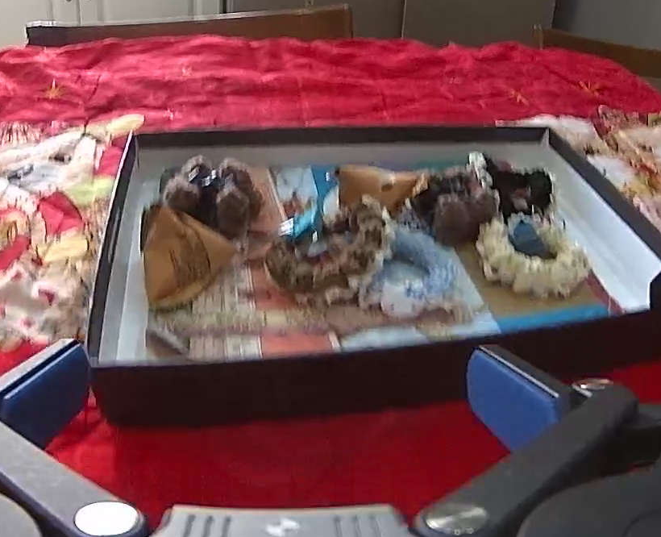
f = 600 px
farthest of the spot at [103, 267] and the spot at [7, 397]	The spot at [103, 267].
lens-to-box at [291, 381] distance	24.5cm.
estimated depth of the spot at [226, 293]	31.7cm.
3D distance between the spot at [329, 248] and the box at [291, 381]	9.3cm.
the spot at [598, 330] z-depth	26.8cm.
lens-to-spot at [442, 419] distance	26.7cm.
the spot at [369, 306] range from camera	31.5cm.
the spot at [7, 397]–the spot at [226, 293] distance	21.5cm.
